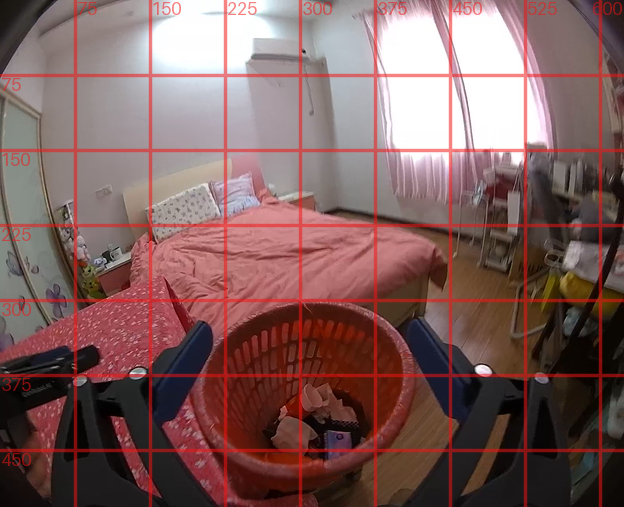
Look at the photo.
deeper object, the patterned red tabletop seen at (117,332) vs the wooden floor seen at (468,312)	The wooden floor.
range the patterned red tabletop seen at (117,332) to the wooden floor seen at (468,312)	1562 millimetres.
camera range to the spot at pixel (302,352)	407 millimetres.
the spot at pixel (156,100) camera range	1617 millimetres.
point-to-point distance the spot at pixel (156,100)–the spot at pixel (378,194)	2663 millimetres.
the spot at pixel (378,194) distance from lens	2709 millimetres.
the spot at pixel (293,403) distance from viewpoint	396 millimetres.
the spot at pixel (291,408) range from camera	387 millimetres.
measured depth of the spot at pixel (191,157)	2034 millimetres.
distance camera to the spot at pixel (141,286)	497 millimetres.
